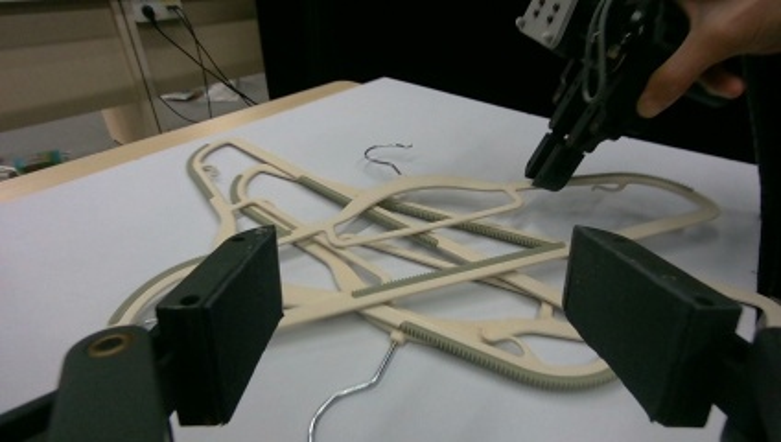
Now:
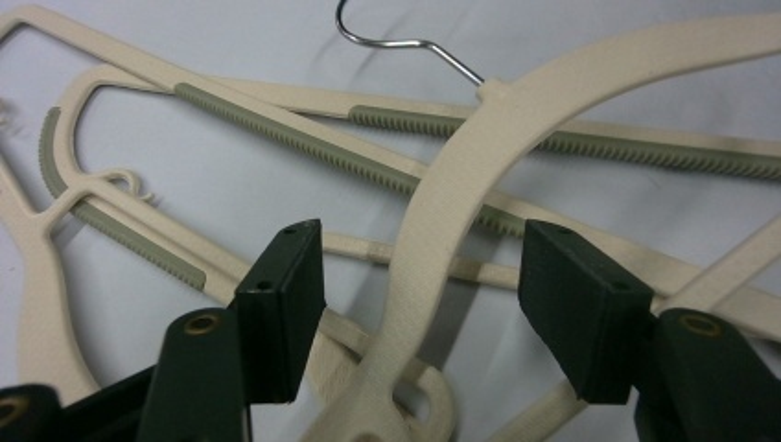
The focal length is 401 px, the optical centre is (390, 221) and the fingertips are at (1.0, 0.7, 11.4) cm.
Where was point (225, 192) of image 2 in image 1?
[312, 215]
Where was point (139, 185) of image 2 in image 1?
[273, 205]
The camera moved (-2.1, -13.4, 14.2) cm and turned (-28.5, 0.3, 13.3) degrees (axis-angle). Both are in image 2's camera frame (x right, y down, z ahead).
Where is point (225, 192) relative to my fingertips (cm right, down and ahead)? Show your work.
In image 1: (312, 215)
Lens distortion: small
Without the rotation = (312, 215) rotated by (28.5, -0.3, -13.3) degrees = (275, 20)
Disparity in y = 20 - 192 = -172 px
Pixels from centre = 20 - 221 = -201 px
Depth = (focal length * move down - pixels from centre * move ahead) / disparity = (401 * (-13.4) - (-201) * 14.2) / (-172) = (-5373.4 - (-2854.2)) / (-172) = -2519.2 / (-172) = 14.6 cm
Right of the camera = (x - centre x) * depth / focal length = (225 - 390) * 14.6 / 401 = -6.0 cm
Down from the camera = (y - centre y) * depth / focal length = (192 - 221) * 14.6 / 401 = -1.1 cm
Offset = (right, down, depth) - fingertips = (-6.0, -1.1, 14.6) - (1.0, 0.7, 11.4) = (-7.0, -1.8, 3.2) cm
Between the fingers? no
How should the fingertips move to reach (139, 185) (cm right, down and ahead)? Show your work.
In image 1: (273, 205)
Lens distortion: small
Without the rotation = (273, 205) rotated by (28.5, -0.3, -13.3) degrees = (228, 19)
Disparity in y = 19 - 185 = -166 px
Pixels from centre = 19 - 221 = -202 px
Depth = (focal length * move down - pixels from centre * move ahead) / disparity = (401 * (-13.4) - (-202) * 14.2) / (-166) = (-5373.4 - (-2868.4)) / (-166) = -2505 / (-166) = 15.1 cm
Right of the camera ~ -9.6 cm
Down from the camera ~ -1.4 cm
Offset = (right, down, depth) - fingertips = (-9.6, -1.4, 15.1) - (1.0, 0.7, 11.4) = (-10.6, -2.1, 3.7) cm
Between the fingers? no
